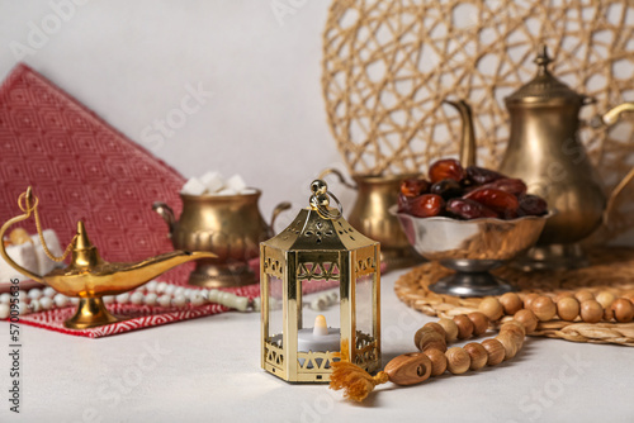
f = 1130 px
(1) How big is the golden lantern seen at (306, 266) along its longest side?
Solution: Roughly 151 mm.
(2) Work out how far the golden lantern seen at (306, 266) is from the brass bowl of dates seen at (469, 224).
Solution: Roughly 238 mm.
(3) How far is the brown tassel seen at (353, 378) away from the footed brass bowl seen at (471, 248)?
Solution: Roughly 274 mm.
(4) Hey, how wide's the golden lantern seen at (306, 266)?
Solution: Roughly 87 mm.
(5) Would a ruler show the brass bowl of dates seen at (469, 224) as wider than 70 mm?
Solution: Yes.
